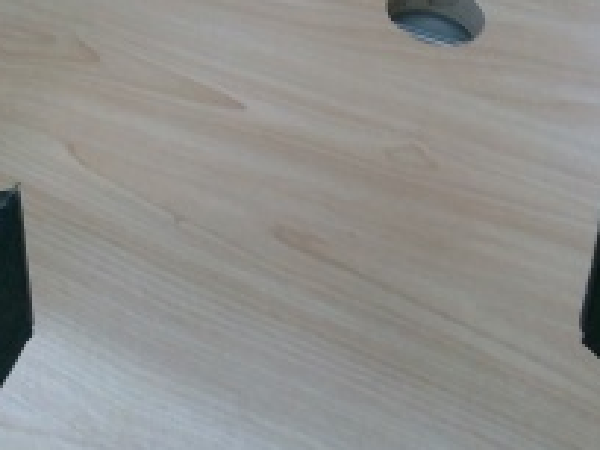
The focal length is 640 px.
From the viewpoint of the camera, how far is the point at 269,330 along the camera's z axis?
0.22 m

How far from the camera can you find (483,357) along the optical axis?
0.23m

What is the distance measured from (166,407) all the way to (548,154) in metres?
0.19

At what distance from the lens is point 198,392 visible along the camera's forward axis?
207 mm

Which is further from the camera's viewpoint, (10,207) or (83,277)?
(83,277)

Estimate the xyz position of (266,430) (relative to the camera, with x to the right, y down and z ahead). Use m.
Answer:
(-0.011, 0.064, 0.203)

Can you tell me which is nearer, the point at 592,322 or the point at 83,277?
the point at 592,322

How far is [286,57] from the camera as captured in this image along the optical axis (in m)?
0.29

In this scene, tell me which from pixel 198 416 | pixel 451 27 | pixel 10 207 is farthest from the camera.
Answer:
pixel 451 27

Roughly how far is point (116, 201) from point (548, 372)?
16.6 cm

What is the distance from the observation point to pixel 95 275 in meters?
0.23

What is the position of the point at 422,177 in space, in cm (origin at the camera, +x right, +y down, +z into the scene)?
(4.9, -2.0, 26.6)

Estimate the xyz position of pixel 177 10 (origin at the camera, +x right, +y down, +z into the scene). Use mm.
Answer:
(-60, -106, 305)

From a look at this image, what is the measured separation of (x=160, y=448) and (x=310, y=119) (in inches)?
5.77

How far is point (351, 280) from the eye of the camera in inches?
9.30

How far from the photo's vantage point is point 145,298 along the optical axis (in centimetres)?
22.2

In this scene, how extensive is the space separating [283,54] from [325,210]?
89 millimetres

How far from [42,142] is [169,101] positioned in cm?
5.6

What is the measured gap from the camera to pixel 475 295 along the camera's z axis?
239 mm

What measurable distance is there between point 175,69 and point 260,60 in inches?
1.56

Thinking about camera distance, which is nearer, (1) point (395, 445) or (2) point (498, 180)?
(1) point (395, 445)

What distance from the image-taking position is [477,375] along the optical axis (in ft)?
0.73

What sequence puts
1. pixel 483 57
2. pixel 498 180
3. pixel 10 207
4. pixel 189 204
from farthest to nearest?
pixel 483 57 → pixel 498 180 → pixel 189 204 → pixel 10 207
